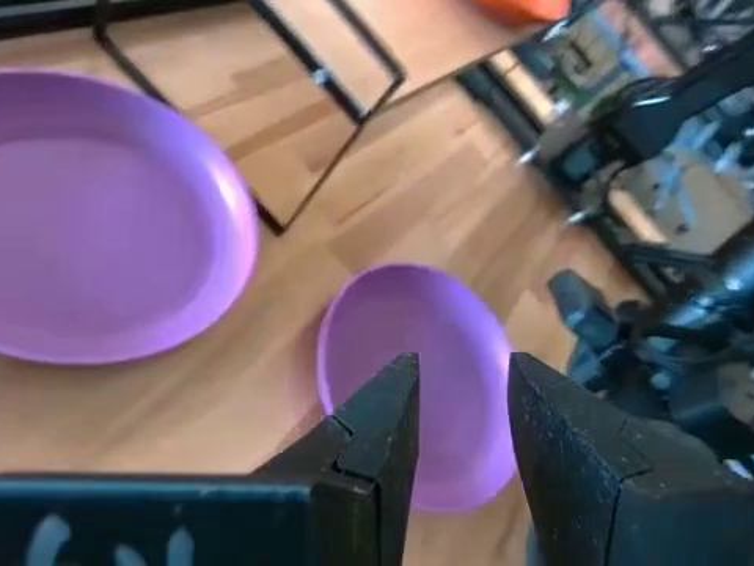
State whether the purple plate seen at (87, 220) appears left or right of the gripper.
left

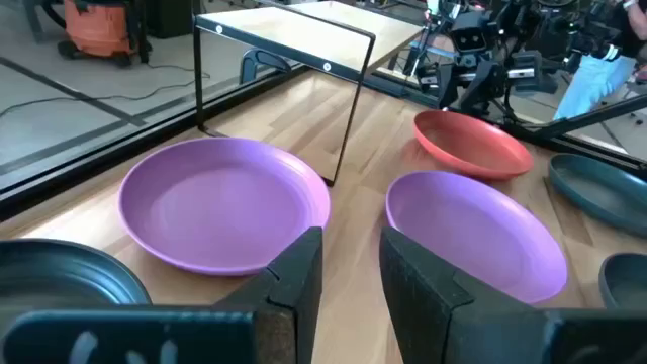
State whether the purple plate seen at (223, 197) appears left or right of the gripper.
left

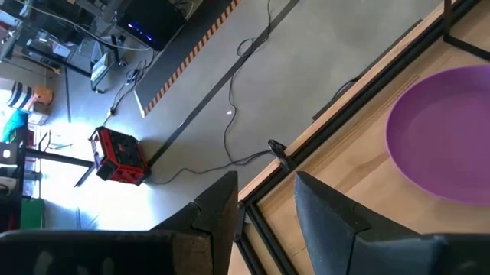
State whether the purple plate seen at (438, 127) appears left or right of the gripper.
right

